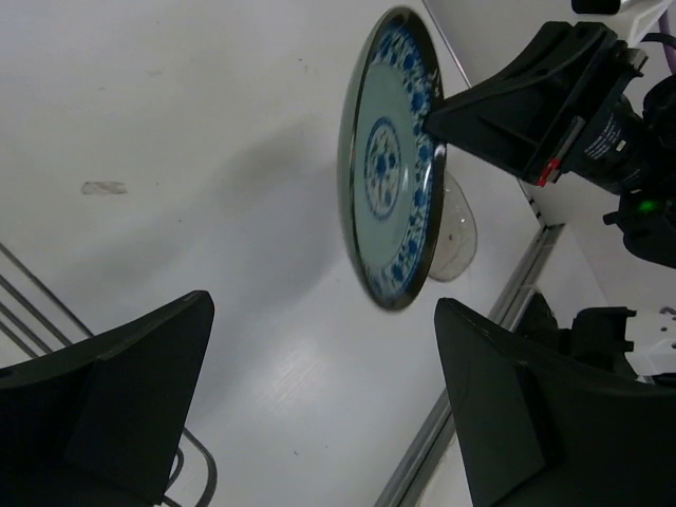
For pixel (404, 203) versus pixel (327, 188), closer to the camera is pixel (404, 203).
For pixel (411, 182) versus pixel (303, 149), closer to the camera is pixel (411, 182).
For pixel (17, 174) versus pixel (231, 433), closer to the camera is pixel (17, 174).
The distance between the lens and pixel (186, 279) is 13.4 inches.
In the real scene, pixel (17, 174) and pixel (231, 433) are separated by 9.8 inches, point to point.
